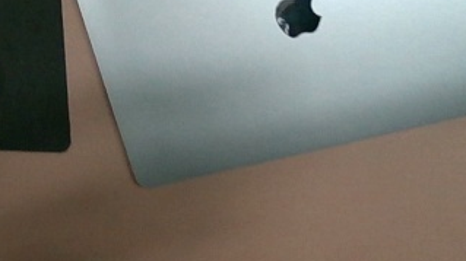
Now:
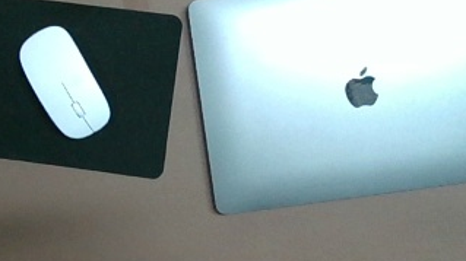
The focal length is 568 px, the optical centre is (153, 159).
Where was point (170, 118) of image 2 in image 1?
[65, 79]
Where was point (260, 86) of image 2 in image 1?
[166, 25]
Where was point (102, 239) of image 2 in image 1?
[18, 226]
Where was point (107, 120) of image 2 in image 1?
out of view
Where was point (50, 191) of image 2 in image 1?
out of view
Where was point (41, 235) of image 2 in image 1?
out of view
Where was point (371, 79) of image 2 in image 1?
out of view
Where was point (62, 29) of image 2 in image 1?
out of view
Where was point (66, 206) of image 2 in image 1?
out of view
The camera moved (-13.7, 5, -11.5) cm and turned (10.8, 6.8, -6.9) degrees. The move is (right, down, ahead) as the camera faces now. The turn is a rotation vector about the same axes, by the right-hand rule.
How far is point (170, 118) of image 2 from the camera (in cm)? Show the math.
Match in image 1: (65, 79)
Lens distortion: small
Corrected for the turn = (65, 79) rotated by (-10.8, -6.8, 6.9) degrees = (0, 172)
Parallax in x = 0 − 170 = -170 px
Pixels from centre = 0 − 153 = -153 px
Depth = (focal length × move right − pixels from centre × move ahead) ÷ parallax = (568 × (-13.7) − (-153) × (-11.5)) ÷ (-170) = (-7781.6 − 1759.5) ÷ (-170) = -9541.1 ÷ (-170) = 56.1 cm
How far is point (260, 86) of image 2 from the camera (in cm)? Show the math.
Match in image 1: (166, 25)
Lens distortion: small
Corrected for the turn = (166, 25) rotated by (-10.8, -6.8, 6.9) degrees = (108, 133)
Parallax in x = 108 − 260 = -152 px
Pixels from centre = 108 − 153 = -45 px
Depth = (focal length × move right − pixels from centre × move ahead) ÷ parallax = (568 × (-13.7) − (-45) × (-11.5)) ÷ (-152) = (-7781.6 − 517.5) ÷ (-152) = -8299.1 ÷ (-152) = 54.6 cm
